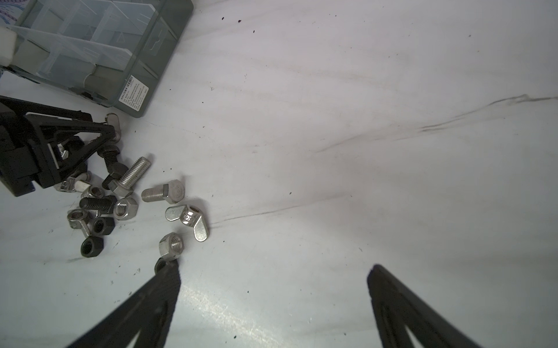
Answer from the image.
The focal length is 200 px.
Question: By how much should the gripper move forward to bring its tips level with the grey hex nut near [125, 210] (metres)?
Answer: around 0.138 metres

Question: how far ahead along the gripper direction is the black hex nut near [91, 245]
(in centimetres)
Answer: around 11.9 centimetres

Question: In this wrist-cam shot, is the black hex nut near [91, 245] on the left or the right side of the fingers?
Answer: left

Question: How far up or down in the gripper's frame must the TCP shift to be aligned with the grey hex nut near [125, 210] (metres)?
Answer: down: 0.073 metres

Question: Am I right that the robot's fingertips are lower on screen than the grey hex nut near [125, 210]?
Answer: yes

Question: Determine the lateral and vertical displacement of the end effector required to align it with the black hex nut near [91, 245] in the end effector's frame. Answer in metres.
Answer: left: 0.226 metres, then down: 0.109 metres

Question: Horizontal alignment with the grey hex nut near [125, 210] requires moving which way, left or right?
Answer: left

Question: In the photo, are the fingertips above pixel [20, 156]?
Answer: no

